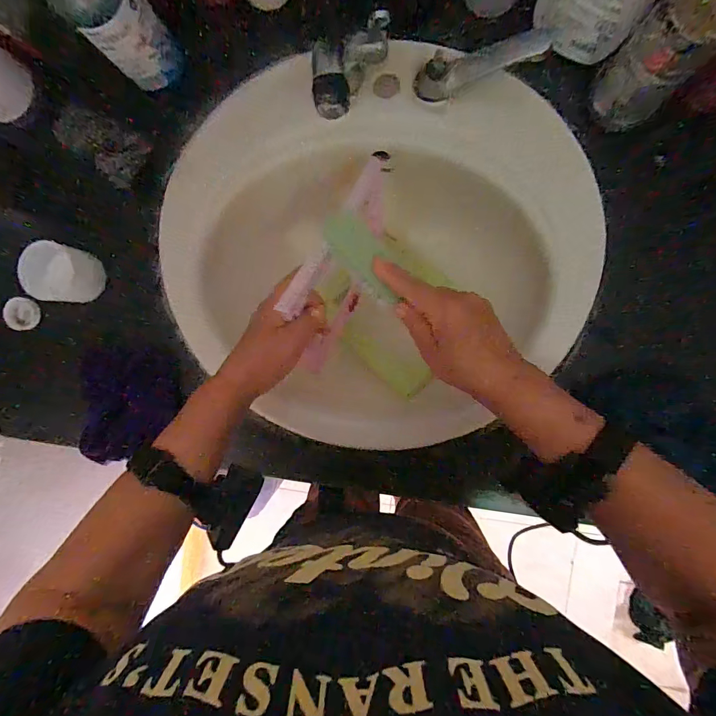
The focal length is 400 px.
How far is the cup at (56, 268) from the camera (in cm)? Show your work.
Edges: (16, 273), (106, 274)
Real size ≈ 10.4 cm
Apparent size = √((106 − 16)² + (274 − 273)²) = 90 px
Depth = focal length × real size ÷ apparent size = 400 × 10.4 ÷ 90 = 46.2 cm
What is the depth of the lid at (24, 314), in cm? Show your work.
Edges: (1, 314), (41, 314)
Real size ≈ 4.9 cm
Apparent size = 41 − 1 = 40 px
Depth = focal length × real size ÷ apparent size = 400 × 4.9 ÷ 40 = 49.0 cm
